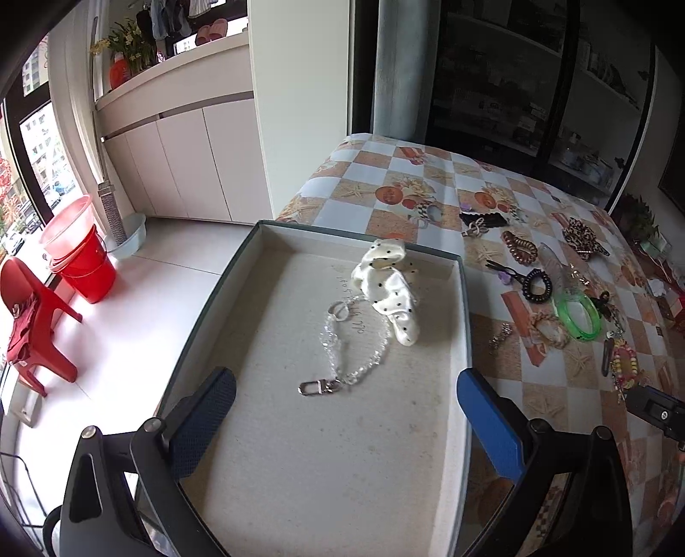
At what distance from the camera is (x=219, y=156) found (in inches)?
32.55

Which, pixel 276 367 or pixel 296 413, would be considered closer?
pixel 296 413

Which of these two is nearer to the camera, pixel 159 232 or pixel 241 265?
pixel 241 265

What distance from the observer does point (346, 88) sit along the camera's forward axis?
1.576 ft

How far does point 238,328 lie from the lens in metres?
0.215

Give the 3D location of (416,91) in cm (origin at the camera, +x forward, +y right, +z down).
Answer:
(44.6, 15.8, -44.8)

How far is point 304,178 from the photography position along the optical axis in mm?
715

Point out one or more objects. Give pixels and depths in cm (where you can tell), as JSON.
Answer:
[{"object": "red bucket", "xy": [86, 268]}, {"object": "red chair", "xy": [32, 313]}, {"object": "cream polka-dot scrunchie", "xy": [392, 289], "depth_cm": 21.0}, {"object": "clear bead chain", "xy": [343, 343]}, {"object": "checkered shell-print cloth", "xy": [552, 399], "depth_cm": 18.1}, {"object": "shallow grey box", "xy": [460, 300], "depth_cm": 21.7}]

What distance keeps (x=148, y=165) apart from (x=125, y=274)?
56.4cm

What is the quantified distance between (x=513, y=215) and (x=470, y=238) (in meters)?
0.135

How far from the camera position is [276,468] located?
0.149 m

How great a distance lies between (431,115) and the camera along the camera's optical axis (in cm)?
77.1

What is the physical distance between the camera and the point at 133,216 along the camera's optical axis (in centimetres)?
113.1

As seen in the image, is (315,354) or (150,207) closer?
(315,354)

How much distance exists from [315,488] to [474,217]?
0.373 m

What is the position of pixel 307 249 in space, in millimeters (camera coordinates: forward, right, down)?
(270, -40, -45)

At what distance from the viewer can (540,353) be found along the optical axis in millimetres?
213

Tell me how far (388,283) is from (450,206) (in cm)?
22.9
